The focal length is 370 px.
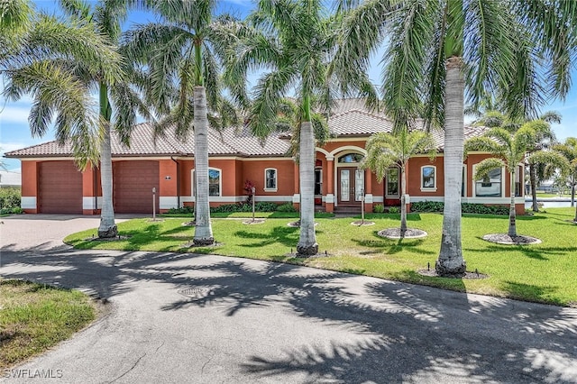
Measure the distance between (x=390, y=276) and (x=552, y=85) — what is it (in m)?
6.38

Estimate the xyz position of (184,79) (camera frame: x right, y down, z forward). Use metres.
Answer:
(-4.01, -4.33, 14.15)

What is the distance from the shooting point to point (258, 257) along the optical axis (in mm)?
11797

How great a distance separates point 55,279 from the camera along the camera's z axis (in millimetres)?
9180

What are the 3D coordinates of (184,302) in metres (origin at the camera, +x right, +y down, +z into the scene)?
(-2.08, 2.21, 7.34)

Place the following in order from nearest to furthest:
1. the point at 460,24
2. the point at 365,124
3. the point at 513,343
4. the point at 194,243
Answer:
the point at 513,343, the point at 460,24, the point at 194,243, the point at 365,124

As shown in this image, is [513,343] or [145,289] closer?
[513,343]

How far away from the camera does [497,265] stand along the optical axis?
33.7 feet

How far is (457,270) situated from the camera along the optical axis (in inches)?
356

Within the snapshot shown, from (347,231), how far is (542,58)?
9.38 m

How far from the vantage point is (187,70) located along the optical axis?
1399 cm

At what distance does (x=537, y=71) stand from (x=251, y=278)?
9.30 m

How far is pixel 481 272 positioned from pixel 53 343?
9343mm

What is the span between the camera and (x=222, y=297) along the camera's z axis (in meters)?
7.69

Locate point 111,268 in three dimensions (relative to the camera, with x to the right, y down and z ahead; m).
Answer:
(-5.08, 2.18, 10.52)

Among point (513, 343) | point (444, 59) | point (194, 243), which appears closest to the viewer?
point (513, 343)

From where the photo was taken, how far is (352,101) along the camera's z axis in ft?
104

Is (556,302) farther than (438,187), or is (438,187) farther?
(438,187)

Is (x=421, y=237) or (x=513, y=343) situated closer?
(x=513, y=343)

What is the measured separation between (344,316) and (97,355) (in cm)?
389

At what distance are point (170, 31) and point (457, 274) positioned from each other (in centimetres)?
1263

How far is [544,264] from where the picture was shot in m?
10.4

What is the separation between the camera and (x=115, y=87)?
15.9 metres
